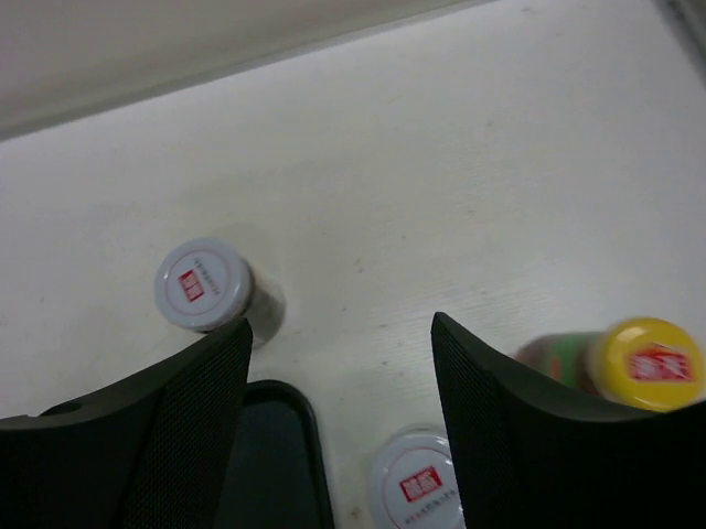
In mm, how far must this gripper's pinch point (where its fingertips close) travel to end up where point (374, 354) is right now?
205

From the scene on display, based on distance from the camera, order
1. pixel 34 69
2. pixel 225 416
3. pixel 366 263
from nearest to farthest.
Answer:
1. pixel 225 416
2. pixel 366 263
3. pixel 34 69

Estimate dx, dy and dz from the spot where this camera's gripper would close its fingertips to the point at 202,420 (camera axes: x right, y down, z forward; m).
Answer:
(-0.032, 0.017, -0.046)

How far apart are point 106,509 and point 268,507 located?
29.3 cm

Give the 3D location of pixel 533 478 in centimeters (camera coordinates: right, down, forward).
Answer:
(2.7, 3.2, 6.6)

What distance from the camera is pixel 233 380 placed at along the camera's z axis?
0.419 ft

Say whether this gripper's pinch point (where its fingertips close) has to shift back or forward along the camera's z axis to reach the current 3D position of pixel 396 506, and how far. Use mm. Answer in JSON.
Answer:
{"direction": "forward", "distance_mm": 78}

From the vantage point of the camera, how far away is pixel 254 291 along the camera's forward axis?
29.8 cm

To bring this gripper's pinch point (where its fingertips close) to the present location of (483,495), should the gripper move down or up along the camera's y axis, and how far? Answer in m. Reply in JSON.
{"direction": "down", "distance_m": 0.029}

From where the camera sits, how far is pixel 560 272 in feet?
1.139

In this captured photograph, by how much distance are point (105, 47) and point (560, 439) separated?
533 millimetres

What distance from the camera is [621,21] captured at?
1.363 ft

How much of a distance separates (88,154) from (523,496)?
51.6cm

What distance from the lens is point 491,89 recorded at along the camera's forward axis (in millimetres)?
410

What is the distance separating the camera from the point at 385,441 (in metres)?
0.326

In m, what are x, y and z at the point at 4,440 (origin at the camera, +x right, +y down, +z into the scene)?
(-0.038, 0.019, 0.047)

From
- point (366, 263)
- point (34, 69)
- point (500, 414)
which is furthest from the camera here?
point (34, 69)

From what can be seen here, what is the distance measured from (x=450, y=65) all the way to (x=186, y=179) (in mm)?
283

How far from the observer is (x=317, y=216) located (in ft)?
1.288

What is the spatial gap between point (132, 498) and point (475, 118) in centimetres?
40.5

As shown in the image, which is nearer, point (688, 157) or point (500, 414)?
point (500, 414)

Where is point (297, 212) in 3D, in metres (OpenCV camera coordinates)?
(-0.053, -0.051, 0.397)

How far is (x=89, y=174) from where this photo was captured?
444 mm

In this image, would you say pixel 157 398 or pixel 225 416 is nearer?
pixel 157 398

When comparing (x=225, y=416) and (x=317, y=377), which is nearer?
(x=225, y=416)

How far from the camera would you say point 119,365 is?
374 millimetres

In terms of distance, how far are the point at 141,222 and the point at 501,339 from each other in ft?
1.131
